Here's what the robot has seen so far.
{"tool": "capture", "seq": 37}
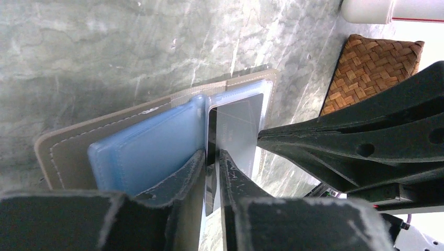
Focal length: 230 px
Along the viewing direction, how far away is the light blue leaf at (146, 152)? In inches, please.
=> 4.3
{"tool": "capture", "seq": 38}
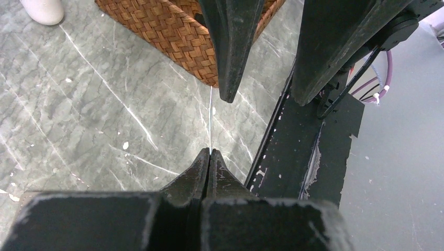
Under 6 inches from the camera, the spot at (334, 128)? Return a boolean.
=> false
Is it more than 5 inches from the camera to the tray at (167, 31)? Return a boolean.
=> true
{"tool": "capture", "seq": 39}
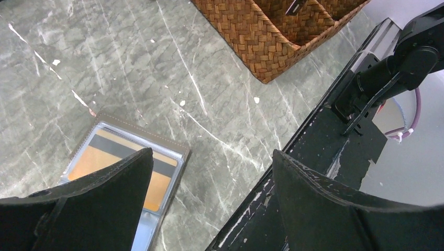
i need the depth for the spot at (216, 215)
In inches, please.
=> 9.7
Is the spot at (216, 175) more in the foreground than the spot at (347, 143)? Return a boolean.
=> true
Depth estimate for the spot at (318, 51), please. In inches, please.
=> 16.2
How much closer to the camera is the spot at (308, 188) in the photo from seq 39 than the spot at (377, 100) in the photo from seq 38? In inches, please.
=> 11.0
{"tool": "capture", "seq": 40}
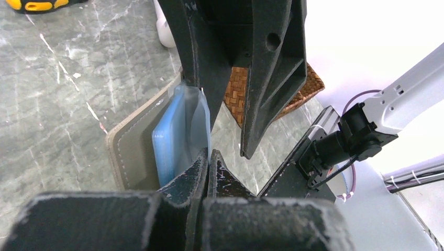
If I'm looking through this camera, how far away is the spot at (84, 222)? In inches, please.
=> 1.2
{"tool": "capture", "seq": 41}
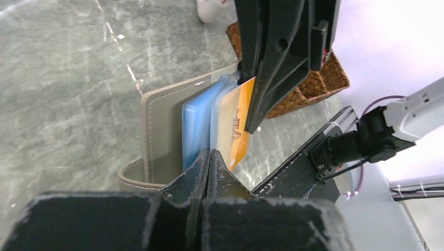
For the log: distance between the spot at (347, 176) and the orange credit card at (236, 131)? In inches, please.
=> 18.2
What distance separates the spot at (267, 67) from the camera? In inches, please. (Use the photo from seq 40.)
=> 5.1
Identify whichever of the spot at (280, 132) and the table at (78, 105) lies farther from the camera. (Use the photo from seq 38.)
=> spot at (280, 132)
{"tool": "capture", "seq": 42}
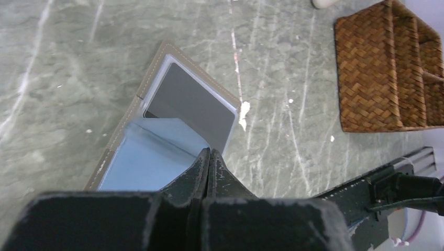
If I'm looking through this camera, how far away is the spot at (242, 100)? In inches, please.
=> 9.9
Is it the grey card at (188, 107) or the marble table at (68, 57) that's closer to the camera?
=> marble table
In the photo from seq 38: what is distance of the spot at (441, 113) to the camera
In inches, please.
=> 16.3
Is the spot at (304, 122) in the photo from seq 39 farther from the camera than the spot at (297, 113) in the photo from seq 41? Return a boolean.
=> false
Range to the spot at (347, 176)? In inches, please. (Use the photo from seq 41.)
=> 20.8
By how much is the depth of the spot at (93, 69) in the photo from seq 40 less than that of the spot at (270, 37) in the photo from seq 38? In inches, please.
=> 3.1
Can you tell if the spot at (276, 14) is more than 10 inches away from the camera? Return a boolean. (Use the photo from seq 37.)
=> false
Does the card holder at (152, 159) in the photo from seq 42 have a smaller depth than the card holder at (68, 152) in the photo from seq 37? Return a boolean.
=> false
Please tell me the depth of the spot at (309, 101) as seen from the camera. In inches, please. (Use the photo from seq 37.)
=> 10.7
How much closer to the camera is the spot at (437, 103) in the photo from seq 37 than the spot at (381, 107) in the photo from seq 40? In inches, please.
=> 10.3
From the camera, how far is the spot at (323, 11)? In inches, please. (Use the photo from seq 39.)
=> 12.6
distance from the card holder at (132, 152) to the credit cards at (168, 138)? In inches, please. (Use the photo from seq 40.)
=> 0.6
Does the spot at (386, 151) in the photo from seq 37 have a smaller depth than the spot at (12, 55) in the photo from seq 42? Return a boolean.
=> true
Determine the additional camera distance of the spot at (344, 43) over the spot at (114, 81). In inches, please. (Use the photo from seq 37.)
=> 8.0
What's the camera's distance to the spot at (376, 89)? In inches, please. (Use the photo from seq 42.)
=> 12.5
